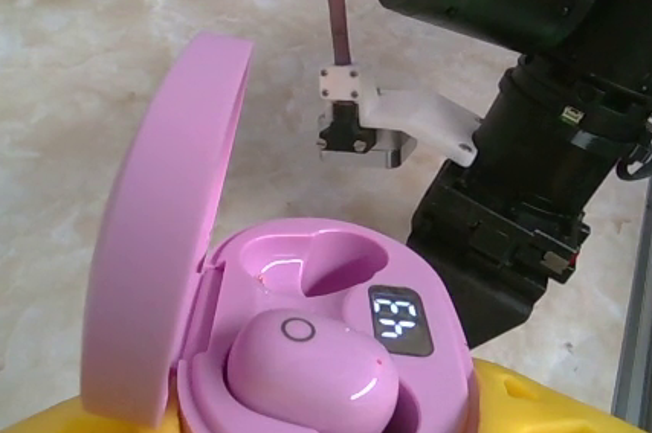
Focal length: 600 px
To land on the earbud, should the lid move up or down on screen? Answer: down
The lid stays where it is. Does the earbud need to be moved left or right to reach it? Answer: left
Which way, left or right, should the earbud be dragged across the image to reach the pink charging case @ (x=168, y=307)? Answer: left
